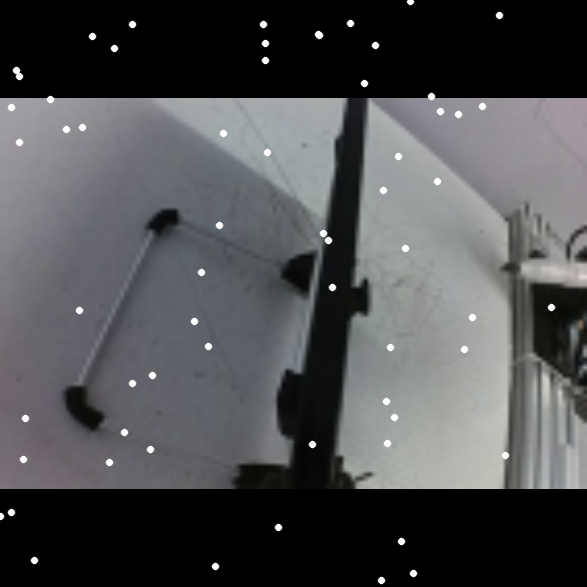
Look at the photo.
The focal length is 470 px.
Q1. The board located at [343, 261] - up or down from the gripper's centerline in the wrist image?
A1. up

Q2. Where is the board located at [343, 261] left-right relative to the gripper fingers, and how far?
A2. 0.006m to the right

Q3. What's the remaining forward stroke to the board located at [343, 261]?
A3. 0.014m

